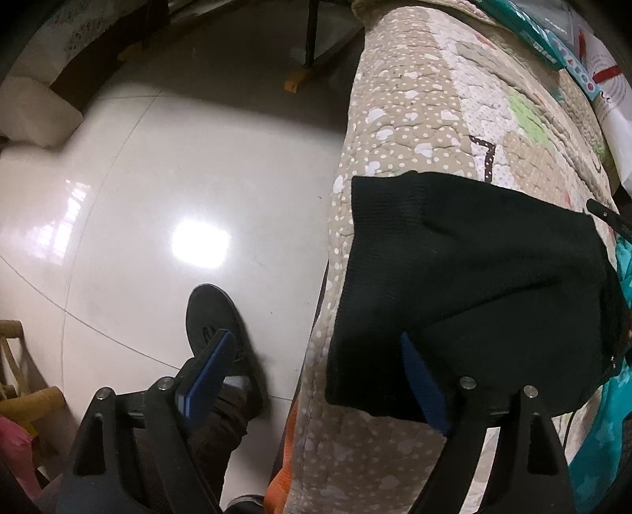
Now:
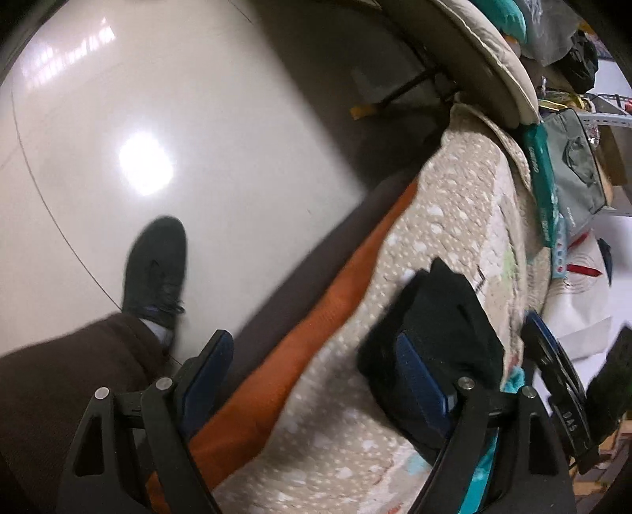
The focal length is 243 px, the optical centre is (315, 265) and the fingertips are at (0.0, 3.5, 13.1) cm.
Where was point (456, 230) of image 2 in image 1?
[410, 116]
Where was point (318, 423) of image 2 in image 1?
[332, 435]
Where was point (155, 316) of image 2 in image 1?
[228, 371]
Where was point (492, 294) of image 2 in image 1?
[520, 156]
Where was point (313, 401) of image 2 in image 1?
[320, 411]
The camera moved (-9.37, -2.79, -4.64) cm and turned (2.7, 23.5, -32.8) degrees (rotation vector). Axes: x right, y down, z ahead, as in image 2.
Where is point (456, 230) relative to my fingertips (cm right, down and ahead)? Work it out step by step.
Same point in image 1: (410, 116)
Lens distortion: noticeable, but triangulation still works here
Corrected for the turn = (410, 116) rotated by (-2.7, -23.5, 32.8) degrees = (362, 186)
Disparity in x = 362 − 456 = -94 px
Pixels from centre = 362 − 315 = 47 px
Depth = (focal length × move right − pixels from centre × move ahead) / disparity = (243 × (-9.37) − 47 × (-4.64)) / (-94) = (-2276.91 − (-218.08)) / (-94) = -2058.83 / (-94) = 21.9 cm
Right of the camera ≈ 14.6 cm
Down from the camera ≈ -3.6 cm
Offset = (right, down, depth) − fingertips = (14.6, -3.6, 21.9) − (0.0, 3.5, 13.1) = (14.6, -7.1, 8.8) cm
If I closed now, would that point be between the fingertips? no
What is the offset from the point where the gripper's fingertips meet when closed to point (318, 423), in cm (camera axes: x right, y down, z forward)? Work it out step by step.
Same point in image 1: (332, 435)
Lens distortion: too large to triangulate
Estimated depth ≈ 14.5 cm
Right of the camera ≈ 0.2 cm
Down from the camera ≈ 11.1 cm
Offset = (right, down, depth) − fingertips = (0.2, 11.1, 14.5) − (0.0, 3.5, 13.1) = (0.2, 7.6, 1.4) cm
If I closed now, would that point be between the fingertips? no
